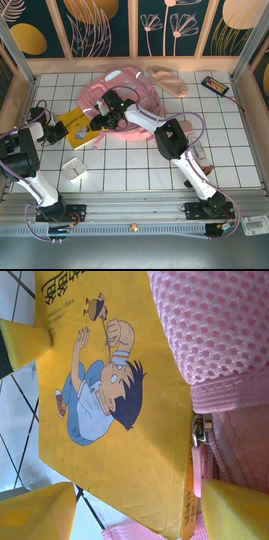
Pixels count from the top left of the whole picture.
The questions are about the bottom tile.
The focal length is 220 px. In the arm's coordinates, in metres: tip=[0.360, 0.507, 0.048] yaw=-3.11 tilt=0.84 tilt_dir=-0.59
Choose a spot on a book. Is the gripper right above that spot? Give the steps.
Book: pixel (138, 459)
Where the gripper would land: (163, 481)
Gap right in the image ~ -0.016 m
Gap up in the image ~ 0.009 m
Image right, in the arm's axes = (cos(yaw), sin(yaw)) = (cos(-3.11), sin(-3.11)) = (-1.000, -0.032)
Image up, in the arm's axes = (-sin(yaw), cos(yaw)) = (0.032, -1.000)
Move = gap right * image right + gap up * image up = -0.016 * (-1.000, -0.032) + 0.009 * (0.032, -1.000) = (0.016, -0.008) m
Target = tip + move = (0.360, 0.507) + (0.016, -0.008) = (0.376, 0.499) m
Distance to move = sqrt(0.016**2 + (-0.008)**2) = 0.018 m
Lined up (within 0.02 m)? 0.018 < 0.02, so yes
